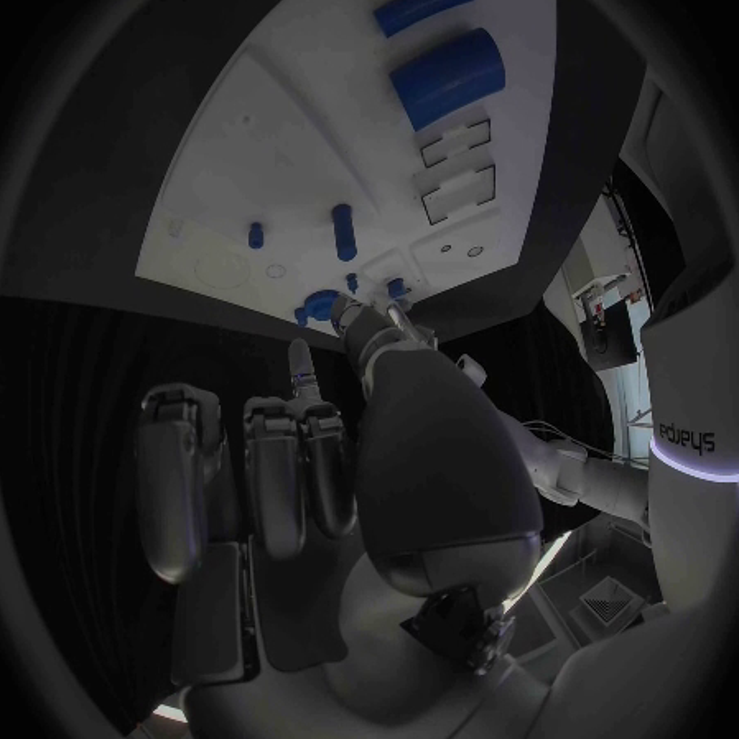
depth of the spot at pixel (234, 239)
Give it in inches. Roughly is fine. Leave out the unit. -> 6
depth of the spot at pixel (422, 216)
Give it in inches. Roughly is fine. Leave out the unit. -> 8
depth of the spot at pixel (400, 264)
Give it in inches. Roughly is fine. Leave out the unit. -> 11
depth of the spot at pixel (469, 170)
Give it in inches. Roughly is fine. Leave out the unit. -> 6
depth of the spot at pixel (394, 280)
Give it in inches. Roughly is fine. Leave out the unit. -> 13
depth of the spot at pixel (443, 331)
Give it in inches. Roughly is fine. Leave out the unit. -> 27
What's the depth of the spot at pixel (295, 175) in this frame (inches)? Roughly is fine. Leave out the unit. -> 5
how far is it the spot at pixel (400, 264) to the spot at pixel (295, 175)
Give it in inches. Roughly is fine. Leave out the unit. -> 7
